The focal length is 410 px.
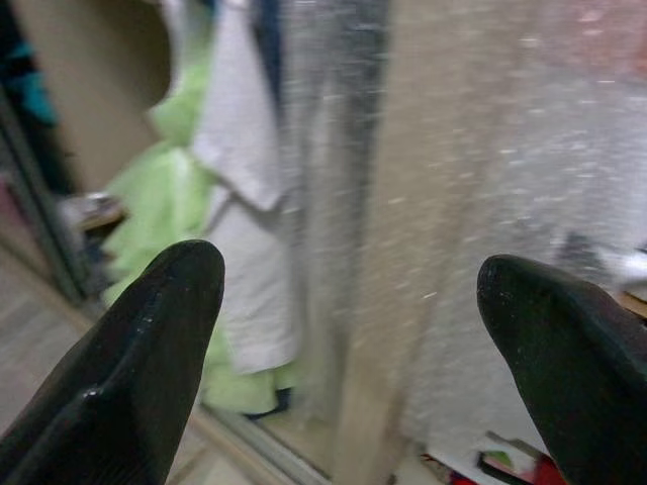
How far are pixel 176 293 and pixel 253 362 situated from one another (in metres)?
0.518

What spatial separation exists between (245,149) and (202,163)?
2.29 inches

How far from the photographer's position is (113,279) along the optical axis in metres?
0.735

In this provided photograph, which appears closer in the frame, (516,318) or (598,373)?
(598,373)

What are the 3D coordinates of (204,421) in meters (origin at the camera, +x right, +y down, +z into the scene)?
(-0.242, 0.354, 0.807)

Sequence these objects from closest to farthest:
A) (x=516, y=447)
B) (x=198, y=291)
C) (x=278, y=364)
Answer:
(x=198, y=291) → (x=278, y=364) → (x=516, y=447)

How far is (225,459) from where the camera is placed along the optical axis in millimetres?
815

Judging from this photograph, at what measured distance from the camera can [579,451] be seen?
6.7cm

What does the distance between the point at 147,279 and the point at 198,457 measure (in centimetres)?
89.3

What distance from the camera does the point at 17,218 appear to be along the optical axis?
93.2 cm

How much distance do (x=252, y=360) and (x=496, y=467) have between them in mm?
499

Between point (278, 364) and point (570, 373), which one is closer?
point (570, 373)

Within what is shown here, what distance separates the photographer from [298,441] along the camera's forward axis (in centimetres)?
78.3

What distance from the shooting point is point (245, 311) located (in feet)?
1.736

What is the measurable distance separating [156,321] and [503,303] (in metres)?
0.071

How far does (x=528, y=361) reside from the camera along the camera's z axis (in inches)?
3.20

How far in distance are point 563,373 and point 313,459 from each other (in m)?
0.796

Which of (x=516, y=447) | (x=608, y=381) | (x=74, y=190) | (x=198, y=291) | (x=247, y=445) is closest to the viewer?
(x=608, y=381)

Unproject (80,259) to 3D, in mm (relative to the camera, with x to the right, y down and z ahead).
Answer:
(-566, 40, 937)

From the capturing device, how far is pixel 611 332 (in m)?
0.063

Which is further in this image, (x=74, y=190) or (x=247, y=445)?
(x=74, y=190)

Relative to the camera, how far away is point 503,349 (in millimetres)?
91

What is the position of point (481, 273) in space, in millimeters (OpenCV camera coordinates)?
(38, 8, 102)
